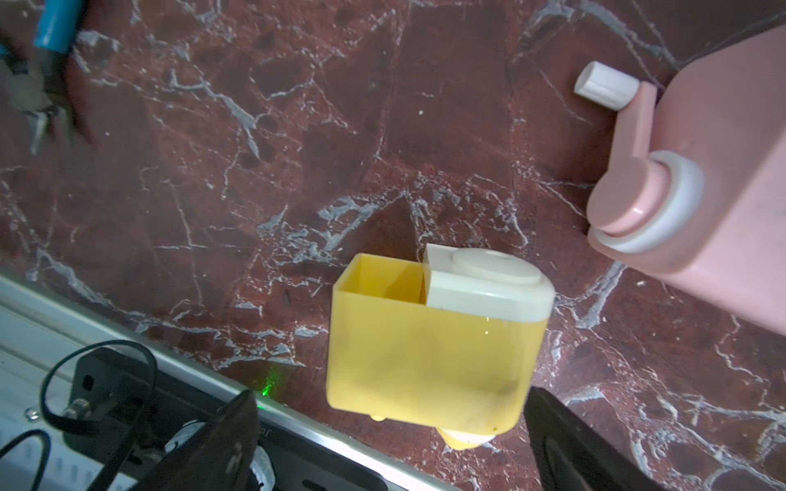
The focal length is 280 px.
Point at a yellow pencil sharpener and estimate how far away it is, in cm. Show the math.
Location: (438, 328)
Edges: (332, 309), (534, 366)
Apparent size = √((534 - 332)² + (366 - 309)²) = 210 px
Physical size ≈ 7.7 cm
Distance = focal length × physical size / apparent size = 280 × 7.7 / 210 = 10.3 cm
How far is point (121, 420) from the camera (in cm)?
17.0
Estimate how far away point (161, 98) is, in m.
0.13
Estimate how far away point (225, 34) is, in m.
0.13
